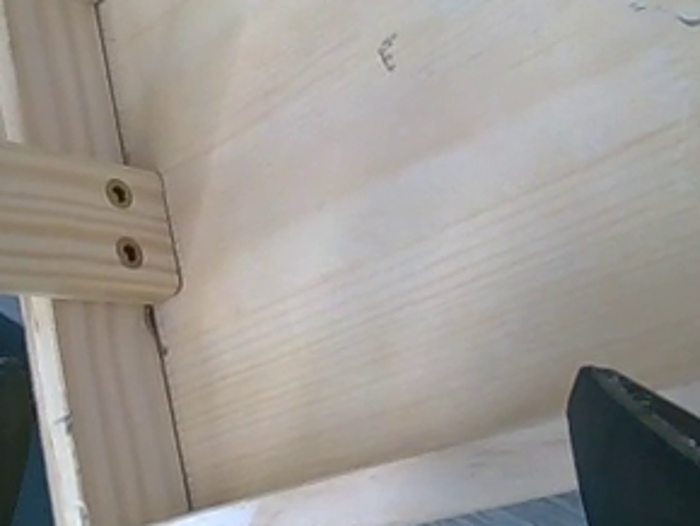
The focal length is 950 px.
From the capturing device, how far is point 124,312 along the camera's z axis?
330 millimetres

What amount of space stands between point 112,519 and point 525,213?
0.525ft

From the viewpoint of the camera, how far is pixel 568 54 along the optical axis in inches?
10.19

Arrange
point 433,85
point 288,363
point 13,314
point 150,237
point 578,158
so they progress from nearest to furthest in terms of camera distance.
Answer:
1. point 578,158
2. point 433,85
3. point 288,363
4. point 150,237
5. point 13,314

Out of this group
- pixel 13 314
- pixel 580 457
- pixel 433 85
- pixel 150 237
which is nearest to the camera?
pixel 580 457

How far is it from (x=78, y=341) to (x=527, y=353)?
0.148m

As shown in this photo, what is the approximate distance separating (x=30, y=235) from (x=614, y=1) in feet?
0.602

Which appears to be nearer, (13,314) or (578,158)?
(578,158)

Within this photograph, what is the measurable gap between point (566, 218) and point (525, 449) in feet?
0.242

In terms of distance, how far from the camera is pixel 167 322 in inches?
13.34

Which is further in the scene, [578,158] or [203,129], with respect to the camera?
[203,129]

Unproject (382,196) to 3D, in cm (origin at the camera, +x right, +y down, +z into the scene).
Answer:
(1.0, -2.0, 29.0)

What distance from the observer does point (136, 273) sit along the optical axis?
32.3 cm

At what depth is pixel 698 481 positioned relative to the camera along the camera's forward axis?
3.96 inches

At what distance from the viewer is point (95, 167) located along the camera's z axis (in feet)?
1.049

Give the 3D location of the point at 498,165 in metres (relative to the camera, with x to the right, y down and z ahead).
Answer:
(0.041, -0.027, 0.268)

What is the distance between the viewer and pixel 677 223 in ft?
0.785

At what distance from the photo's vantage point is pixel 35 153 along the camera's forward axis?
29.9cm

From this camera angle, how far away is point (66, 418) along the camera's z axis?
29.9cm

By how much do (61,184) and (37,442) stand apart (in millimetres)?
130

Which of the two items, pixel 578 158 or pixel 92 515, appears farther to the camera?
pixel 92 515

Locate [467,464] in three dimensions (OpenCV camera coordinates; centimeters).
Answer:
(2.6, 4.6, 21.6)

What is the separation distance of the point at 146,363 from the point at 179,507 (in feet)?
0.169
